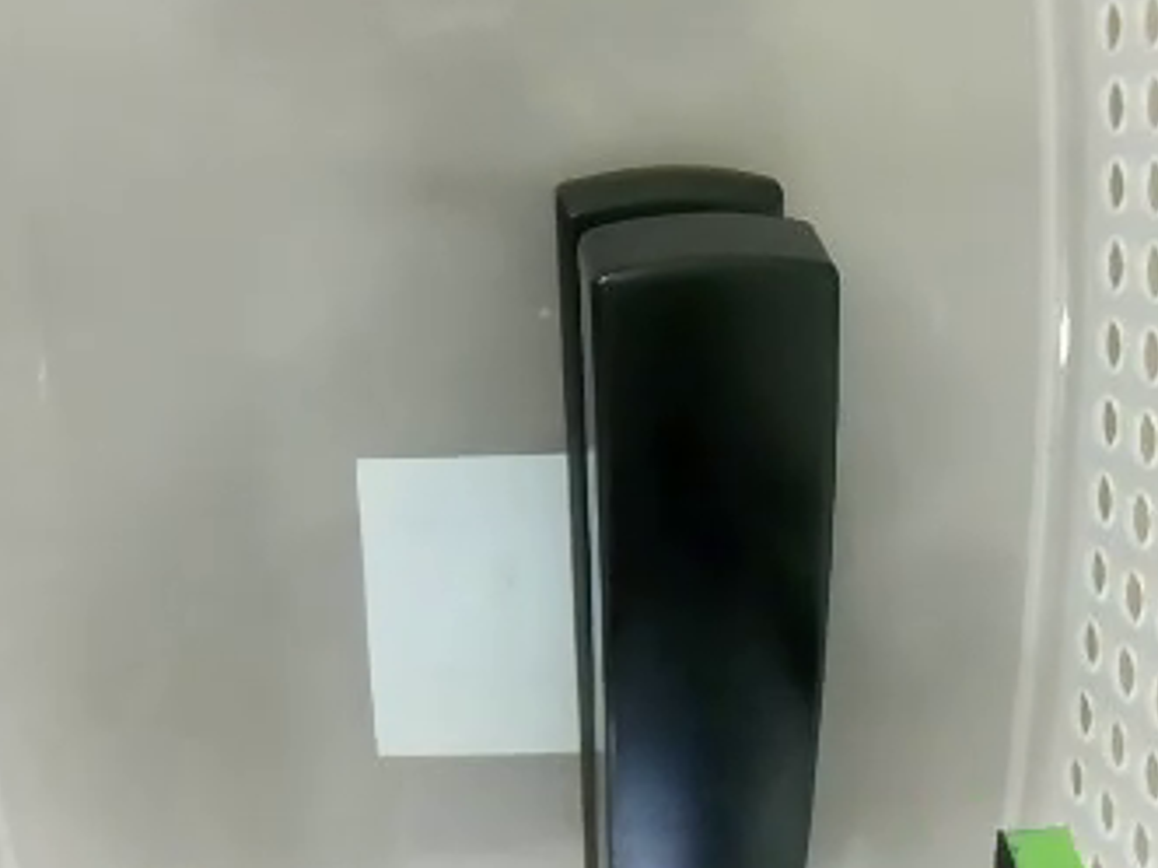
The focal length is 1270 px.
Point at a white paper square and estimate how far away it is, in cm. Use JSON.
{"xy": [463, 600], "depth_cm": 20.0}
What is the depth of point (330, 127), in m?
0.180
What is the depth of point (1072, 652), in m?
0.198
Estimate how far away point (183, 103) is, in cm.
17.8
